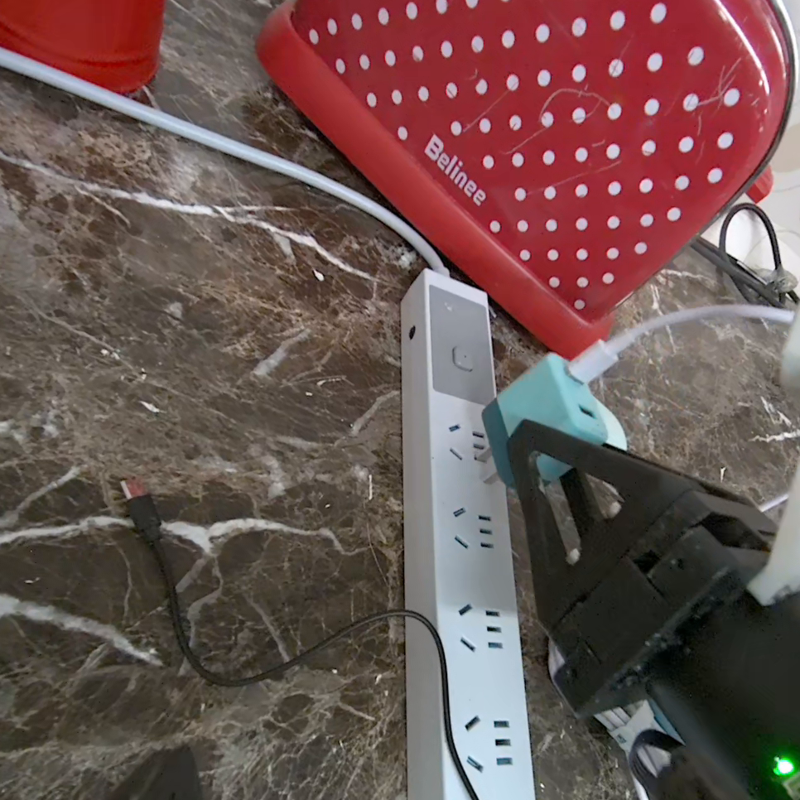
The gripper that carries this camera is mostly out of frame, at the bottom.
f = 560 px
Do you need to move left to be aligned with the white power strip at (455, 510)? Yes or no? no
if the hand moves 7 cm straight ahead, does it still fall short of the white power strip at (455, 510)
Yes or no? yes
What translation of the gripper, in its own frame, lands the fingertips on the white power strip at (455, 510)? 1.5 cm to the right, 4.5 cm down, 15.7 cm forward
